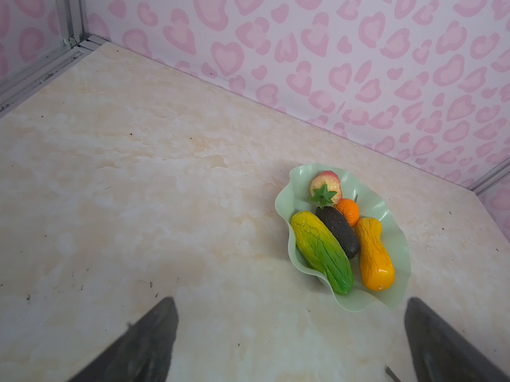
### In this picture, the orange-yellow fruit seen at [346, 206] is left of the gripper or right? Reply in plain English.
Relative to my fingers, the orange-yellow fruit seen at [346, 206] is on my right.

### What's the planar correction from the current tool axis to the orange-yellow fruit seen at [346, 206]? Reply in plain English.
The alignment correction needed for the orange-yellow fruit seen at [346, 206] in the end effector's frame is 10.1 cm to the right and 14.1 cm down.

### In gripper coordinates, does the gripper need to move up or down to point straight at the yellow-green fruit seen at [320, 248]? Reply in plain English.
In gripper coordinates, the vertical direction toward the yellow-green fruit seen at [320, 248] is down.

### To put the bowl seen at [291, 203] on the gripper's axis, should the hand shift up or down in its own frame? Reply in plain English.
To aim directly at the bowl seen at [291, 203], the end effector must shift, in its own frame, down.

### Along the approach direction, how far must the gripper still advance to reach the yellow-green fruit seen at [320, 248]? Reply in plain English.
The axial distance from the jaws to the yellow-green fruit seen at [320, 248] is 19.2 cm.

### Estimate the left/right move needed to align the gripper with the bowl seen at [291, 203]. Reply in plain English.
The sideways correction needed to align the end effector with the bowl seen at [291, 203] is 0.7 cm to the right.

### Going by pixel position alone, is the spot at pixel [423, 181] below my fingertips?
No.

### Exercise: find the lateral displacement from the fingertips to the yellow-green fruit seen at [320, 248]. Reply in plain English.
The horizontal offset in the image from the tool tip to the yellow-green fruit seen at [320, 248] is 4.6 cm to the right.

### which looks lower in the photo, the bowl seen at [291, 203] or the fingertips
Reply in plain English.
The fingertips are lower in the photo.

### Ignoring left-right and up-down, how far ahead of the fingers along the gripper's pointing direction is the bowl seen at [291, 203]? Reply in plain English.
The axial distance from the jaws to the bowl seen at [291, 203] is 25.2 cm.

